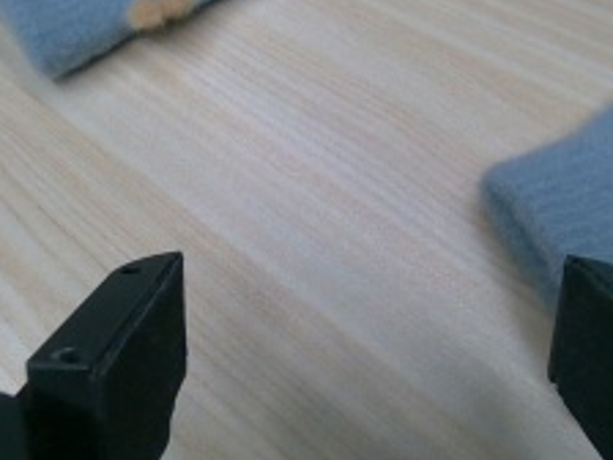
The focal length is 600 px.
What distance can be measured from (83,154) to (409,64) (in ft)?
0.293

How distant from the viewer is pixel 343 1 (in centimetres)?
17.3

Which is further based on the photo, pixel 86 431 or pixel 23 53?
pixel 23 53

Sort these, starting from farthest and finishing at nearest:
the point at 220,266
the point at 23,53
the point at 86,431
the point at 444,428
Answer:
the point at 23,53
the point at 220,266
the point at 444,428
the point at 86,431

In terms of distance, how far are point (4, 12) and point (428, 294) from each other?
13.5cm

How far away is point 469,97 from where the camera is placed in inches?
6.04

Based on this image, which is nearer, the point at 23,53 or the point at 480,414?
the point at 480,414

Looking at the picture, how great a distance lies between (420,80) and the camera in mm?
157

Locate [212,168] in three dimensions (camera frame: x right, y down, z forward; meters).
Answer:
(-0.024, -0.015, 0.151)

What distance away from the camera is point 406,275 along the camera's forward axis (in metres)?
0.133

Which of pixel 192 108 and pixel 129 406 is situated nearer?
pixel 129 406

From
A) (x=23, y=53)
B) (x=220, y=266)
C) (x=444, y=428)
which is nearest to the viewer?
(x=444, y=428)

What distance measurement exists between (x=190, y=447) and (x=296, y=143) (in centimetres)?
7.7

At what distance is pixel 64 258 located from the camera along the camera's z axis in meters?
0.143

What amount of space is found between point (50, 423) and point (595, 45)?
0.156m

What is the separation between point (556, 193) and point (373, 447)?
2.52 inches

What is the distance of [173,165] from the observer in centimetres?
15.3

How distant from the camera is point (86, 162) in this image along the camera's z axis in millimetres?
156

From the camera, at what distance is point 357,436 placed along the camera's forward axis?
11.8 centimetres

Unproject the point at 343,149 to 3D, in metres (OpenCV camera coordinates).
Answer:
(0.009, -0.020, 0.150)

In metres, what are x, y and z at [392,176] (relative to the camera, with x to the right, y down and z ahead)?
(0.021, -0.013, 0.145)

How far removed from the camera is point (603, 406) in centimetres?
8.0
